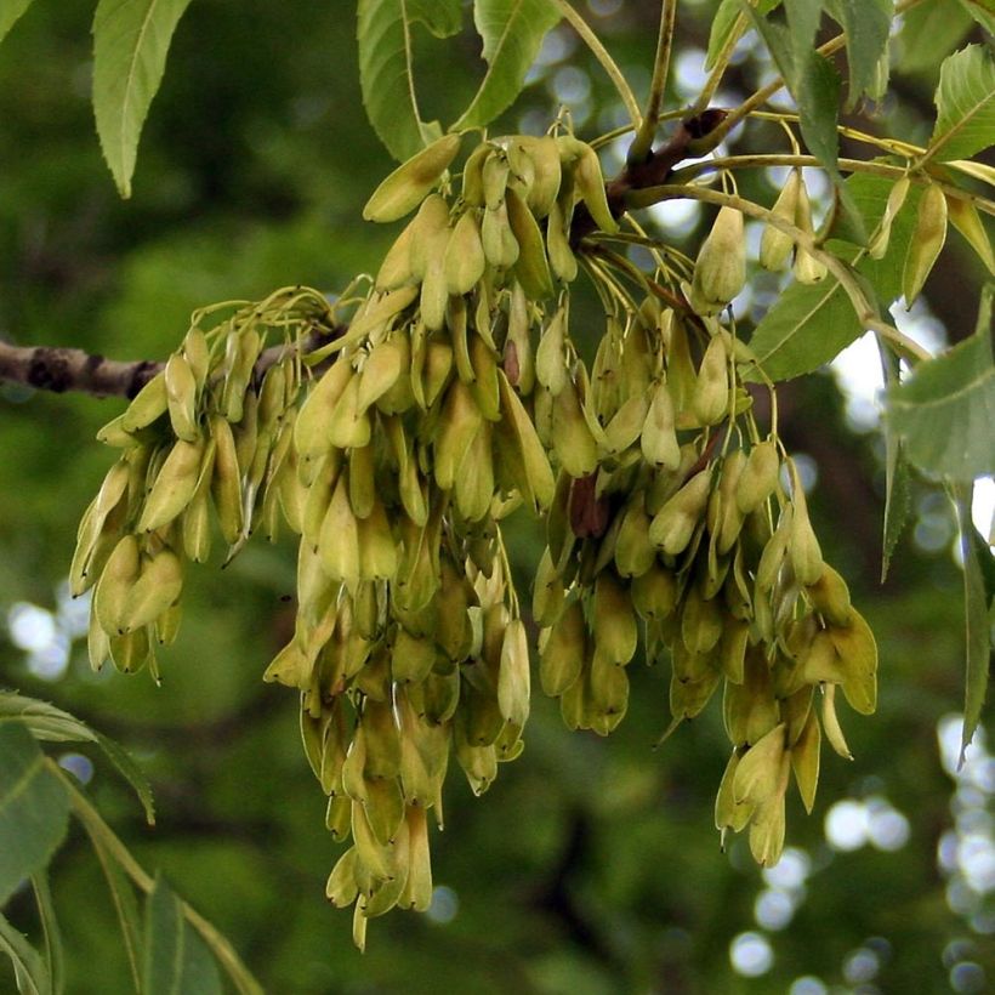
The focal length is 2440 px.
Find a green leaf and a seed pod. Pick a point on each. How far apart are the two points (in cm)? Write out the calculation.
Green leaf: pixel (805, 329), depth ≈ 77.2 cm
Seed pod: pixel (226, 481), depth ≈ 68.9 cm
Gap across the image ≈ 18.1 cm
Depth gap = 77.2 − 68.9 = 8.3 cm
Straight-line distance = √(gap across the image² + depth gap²) = √(18.1² + 8.3²) = 19.9 cm
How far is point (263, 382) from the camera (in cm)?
71.6
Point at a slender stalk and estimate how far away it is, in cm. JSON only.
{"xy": [805, 244], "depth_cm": 67.6}
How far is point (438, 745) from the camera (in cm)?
66.1
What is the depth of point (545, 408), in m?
0.666
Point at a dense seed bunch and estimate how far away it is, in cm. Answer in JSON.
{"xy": [443, 498], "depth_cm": 63.9}
